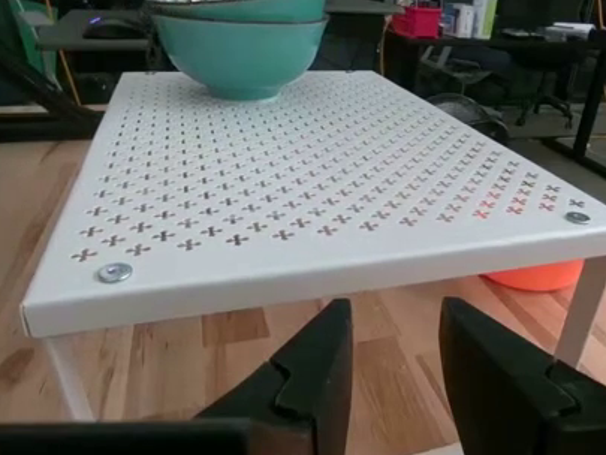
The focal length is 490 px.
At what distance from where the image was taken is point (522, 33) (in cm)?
262.9

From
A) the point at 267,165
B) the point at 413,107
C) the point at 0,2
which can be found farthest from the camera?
the point at 0,2

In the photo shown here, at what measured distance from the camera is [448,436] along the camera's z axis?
253mm

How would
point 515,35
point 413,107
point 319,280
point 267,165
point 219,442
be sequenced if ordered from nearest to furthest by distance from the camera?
1. point 219,442
2. point 319,280
3. point 267,165
4. point 413,107
5. point 515,35

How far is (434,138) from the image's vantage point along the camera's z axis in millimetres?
277

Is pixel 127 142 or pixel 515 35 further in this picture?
pixel 515 35

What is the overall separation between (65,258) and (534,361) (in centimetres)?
14.0

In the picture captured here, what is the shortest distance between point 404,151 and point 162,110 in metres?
0.157

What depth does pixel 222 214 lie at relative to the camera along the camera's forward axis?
18.6 centimetres

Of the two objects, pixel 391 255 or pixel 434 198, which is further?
pixel 434 198

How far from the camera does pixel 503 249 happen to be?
0.169m

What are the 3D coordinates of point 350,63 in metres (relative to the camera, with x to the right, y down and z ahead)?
(0.123, -0.415, 1.228)

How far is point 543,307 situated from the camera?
0.351 meters

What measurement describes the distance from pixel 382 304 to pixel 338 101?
152 mm

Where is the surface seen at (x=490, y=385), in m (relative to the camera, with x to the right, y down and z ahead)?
(0.029, 0.024, 0.072)

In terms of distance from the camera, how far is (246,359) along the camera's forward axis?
12.19 inches

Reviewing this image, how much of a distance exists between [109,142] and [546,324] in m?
0.305

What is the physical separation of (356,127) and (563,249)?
151mm

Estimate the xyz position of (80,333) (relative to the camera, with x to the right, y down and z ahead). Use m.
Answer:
(-0.062, 0.030, 0.143)

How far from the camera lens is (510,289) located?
371mm

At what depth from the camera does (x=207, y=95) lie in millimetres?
351

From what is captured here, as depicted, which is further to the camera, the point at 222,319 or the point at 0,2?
the point at 0,2

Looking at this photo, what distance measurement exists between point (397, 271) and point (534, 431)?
0.338 feet
